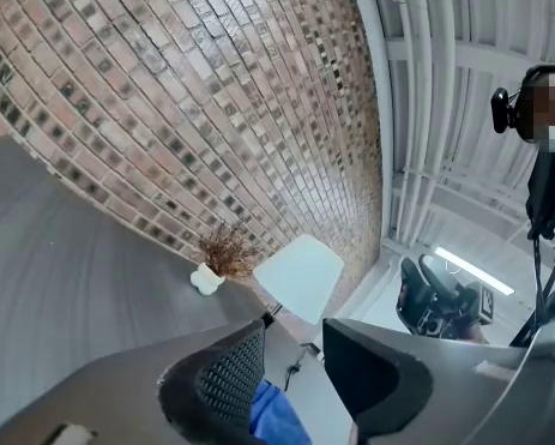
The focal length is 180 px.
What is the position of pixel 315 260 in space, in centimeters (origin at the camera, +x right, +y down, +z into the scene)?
(9.2, 9.3, 42.7)

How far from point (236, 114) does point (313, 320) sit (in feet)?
2.521

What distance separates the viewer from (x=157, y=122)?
1.702 feet

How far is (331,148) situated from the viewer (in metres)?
1.094

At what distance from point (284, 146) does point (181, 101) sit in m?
0.513

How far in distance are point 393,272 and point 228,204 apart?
3358 mm

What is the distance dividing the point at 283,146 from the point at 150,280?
791 mm

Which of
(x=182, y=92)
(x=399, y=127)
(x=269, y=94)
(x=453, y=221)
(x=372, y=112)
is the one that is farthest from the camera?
(x=453, y=221)

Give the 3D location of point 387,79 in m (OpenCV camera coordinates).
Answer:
(0.874, -1.175, 1.097)

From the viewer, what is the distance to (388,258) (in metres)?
3.113

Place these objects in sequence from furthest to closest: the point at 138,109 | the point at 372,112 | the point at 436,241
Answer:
the point at 436,241 > the point at 372,112 > the point at 138,109

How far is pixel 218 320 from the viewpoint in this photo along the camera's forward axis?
50.1 centimetres

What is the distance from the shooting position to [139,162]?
1.769 ft

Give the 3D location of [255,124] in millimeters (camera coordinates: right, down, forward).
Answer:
(-98, -430, 738)

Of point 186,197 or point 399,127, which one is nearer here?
point 186,197

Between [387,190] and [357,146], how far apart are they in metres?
1.101

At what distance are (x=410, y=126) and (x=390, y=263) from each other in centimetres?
255.9

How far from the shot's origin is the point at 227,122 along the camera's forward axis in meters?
0.664

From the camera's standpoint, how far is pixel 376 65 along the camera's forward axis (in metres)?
0.958

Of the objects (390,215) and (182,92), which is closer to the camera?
(182,92)

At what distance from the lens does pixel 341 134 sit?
1093mm

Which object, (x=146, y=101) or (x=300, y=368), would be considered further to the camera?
(x=300, y=368)

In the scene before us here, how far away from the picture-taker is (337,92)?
909mm
